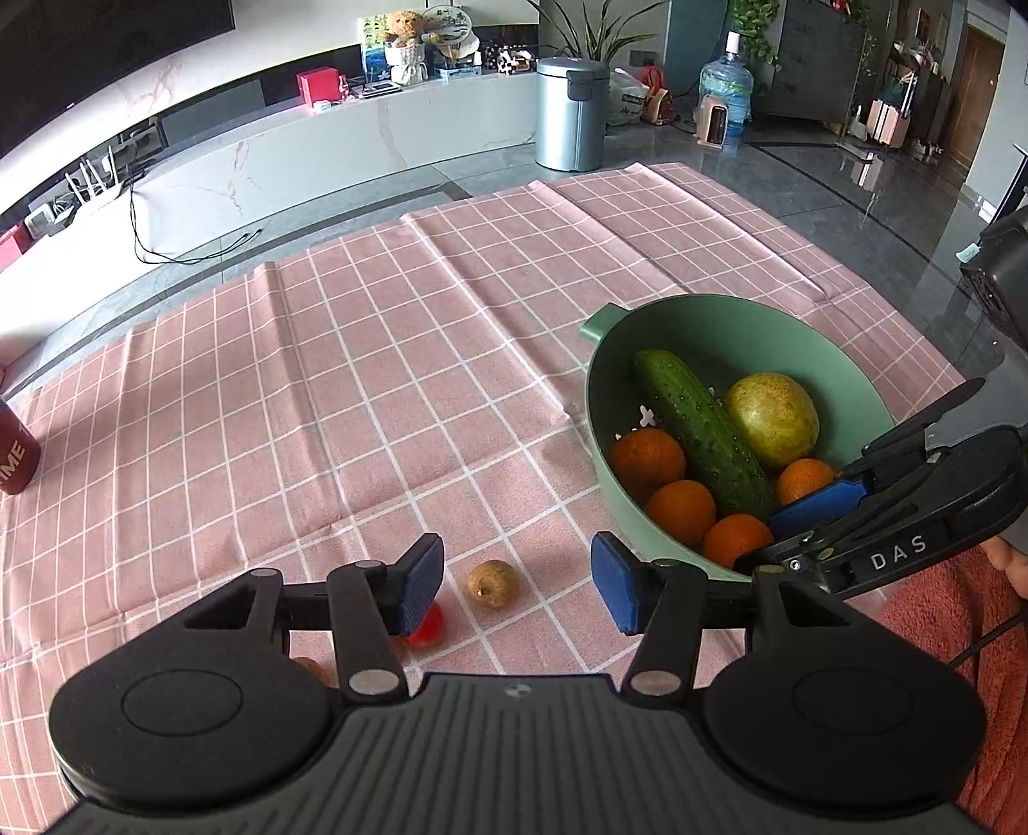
What 3D move in camera directions (left/right, up/down, forward/back) takes the small brown longan at (491, 583) to the position of the green colander bowl at (733, 321)? (Unit: millimetres) Positive means right and down and forward. Return JSON.
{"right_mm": 160, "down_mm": -152, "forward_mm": 60}
If you start at the green colander bowl at (733, 321) and move toward the metal bin at (570, 113) in the picture, do you go down or up? Return JSON.
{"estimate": "up"}
Considering the gripper fingers open to 50 mm, is the small brown longan narrow enough to fit between them? Return JSON.
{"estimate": true}
Would getting the metal bin at (570, 113) to the small brown longan involve moving it closer to the camera or farther from the camera? Return JSON.
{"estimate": "closer"}
